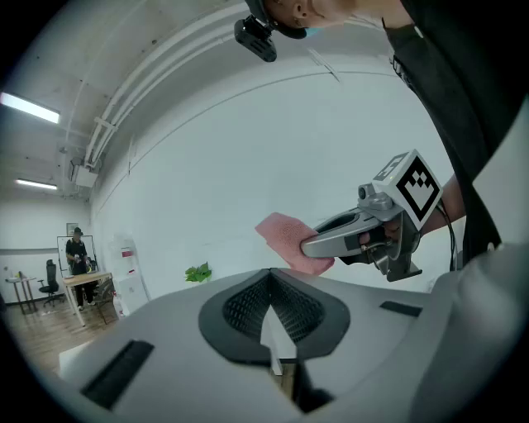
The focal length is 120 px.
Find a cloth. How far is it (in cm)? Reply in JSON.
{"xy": [283, 232], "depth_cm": 17.9}
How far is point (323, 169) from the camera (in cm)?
64.9
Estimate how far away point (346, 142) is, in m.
0.63
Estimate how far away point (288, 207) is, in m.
0.67
